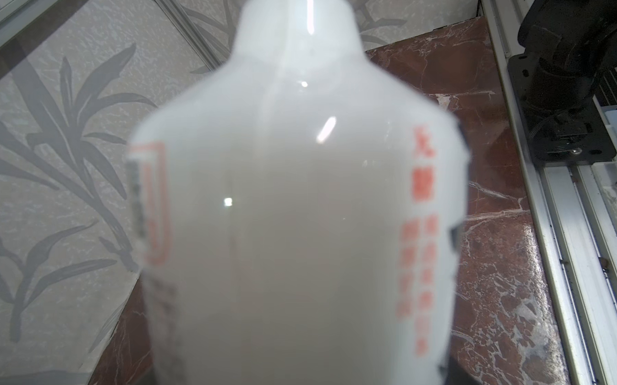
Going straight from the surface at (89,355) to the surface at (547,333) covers 75.8 centimeters.
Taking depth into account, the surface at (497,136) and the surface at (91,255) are 78.2 centimeters apart.
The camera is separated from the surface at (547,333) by 23.5 centimeters.
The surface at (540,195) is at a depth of 29.0 centimeters.
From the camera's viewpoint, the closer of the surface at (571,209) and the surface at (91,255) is the surface at (571,209).
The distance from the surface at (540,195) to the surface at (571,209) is 3.0 centimeters.
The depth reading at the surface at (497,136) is 34.6 centimeters.
